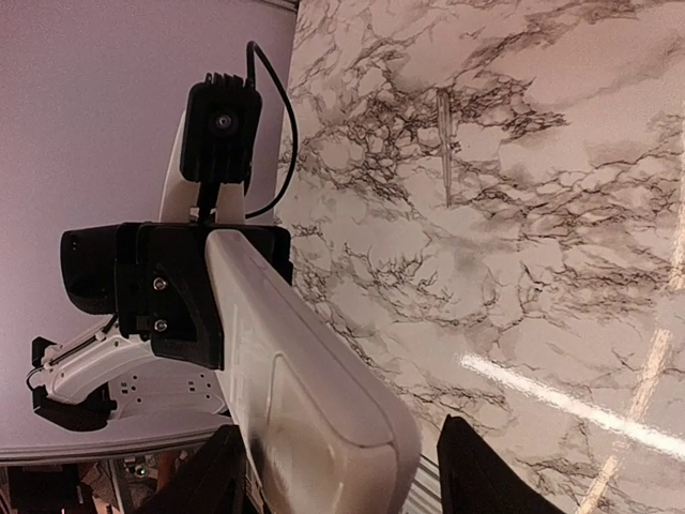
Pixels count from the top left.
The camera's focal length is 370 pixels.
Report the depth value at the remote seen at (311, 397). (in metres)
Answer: 0.062 metres.
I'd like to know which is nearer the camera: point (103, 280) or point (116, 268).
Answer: Point (116, 268).
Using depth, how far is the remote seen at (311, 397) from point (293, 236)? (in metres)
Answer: 0.599 metres.
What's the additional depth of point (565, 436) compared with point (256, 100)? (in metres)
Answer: 0.090 metres.
